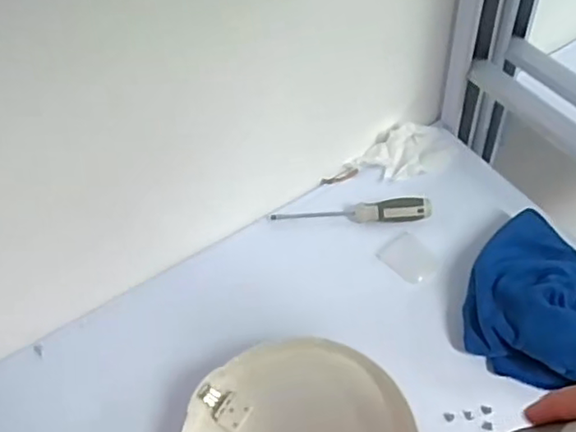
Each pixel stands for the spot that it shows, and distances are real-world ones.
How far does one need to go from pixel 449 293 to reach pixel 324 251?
0.486ft

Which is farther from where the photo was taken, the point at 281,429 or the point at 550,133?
the point at 550,133

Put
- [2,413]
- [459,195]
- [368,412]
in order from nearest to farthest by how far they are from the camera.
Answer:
[368,412] < [2,413] < [459,195]

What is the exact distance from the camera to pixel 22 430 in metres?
0.617

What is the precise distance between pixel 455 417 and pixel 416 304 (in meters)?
0.127

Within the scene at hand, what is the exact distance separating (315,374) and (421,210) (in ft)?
0.796

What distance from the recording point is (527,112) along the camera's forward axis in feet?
2.299

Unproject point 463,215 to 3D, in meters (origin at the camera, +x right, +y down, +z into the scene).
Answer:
(0.203, 0.000, 0.709)

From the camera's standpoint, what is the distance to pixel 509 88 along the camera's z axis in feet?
2.370

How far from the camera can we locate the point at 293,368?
575 mm

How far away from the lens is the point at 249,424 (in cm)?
55.7

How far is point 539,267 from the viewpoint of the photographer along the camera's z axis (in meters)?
0.620

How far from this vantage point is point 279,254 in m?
0.734

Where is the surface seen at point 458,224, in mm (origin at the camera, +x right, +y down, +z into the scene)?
(196, 10, 704)

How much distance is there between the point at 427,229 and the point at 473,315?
0.418ft

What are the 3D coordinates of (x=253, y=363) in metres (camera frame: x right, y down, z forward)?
(-0.033, 0.139, 0.578)

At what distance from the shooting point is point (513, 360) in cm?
59.5

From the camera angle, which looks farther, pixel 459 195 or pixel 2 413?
pixel 459 195

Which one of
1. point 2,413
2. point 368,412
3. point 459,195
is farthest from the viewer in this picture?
point 459,195

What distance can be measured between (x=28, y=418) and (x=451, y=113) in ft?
2.005

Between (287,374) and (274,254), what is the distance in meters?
0.193

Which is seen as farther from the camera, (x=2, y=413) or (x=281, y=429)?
(x=2, y=413)

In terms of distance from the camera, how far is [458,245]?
69.1 centimetres
